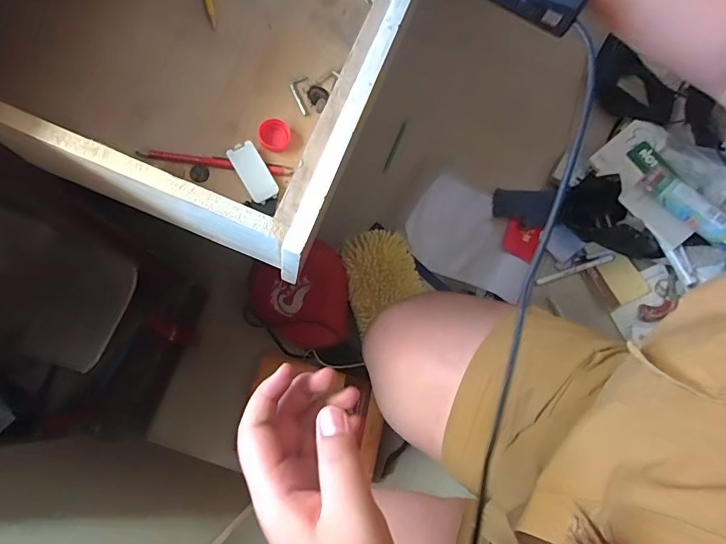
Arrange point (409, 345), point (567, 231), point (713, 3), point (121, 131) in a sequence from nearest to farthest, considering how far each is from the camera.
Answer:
point (713, 3), point (121, 131), point (409, 345), point (567, 231)

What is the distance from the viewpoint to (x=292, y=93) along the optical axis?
0.484 m

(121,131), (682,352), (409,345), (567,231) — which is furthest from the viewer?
(567,231)

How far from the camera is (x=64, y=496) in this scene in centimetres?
45.4

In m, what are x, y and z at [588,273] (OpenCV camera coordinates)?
(0.457, 0.004, 0.918)

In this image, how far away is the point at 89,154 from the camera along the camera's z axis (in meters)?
0.335

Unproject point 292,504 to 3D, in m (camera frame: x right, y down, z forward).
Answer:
(-0.037, 0.123, 0.240)

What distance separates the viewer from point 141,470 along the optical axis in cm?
59.8

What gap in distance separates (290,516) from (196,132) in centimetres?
36.6

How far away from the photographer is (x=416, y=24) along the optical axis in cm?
66.5

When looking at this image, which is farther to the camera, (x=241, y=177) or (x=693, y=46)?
(x=241, y=177)

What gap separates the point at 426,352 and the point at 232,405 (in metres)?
0.446

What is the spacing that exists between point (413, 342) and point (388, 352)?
43mm

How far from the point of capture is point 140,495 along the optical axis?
1.736 feet

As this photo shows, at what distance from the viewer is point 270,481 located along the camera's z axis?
0.246 meters

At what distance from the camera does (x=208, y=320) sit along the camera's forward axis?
2.958 ft

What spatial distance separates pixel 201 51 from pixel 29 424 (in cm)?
56.2

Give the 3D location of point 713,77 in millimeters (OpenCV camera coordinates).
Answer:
(252, -139, 326)

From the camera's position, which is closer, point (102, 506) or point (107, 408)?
point (102, 506)

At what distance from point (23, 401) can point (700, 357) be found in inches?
32.05

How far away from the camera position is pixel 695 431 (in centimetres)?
22.0

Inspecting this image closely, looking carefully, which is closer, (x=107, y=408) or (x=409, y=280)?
(x=107, y=408)

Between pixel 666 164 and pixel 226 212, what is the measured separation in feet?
3.138
